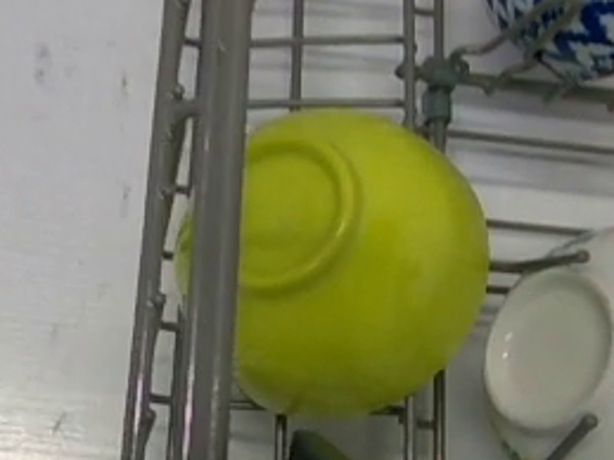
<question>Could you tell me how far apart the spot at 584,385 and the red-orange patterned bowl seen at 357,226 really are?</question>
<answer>Not in frame.</answer>
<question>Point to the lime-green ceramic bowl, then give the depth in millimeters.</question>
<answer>354,262, 292mm</answer>
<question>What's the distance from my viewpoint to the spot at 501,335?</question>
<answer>Approx. 337mm.</answer>
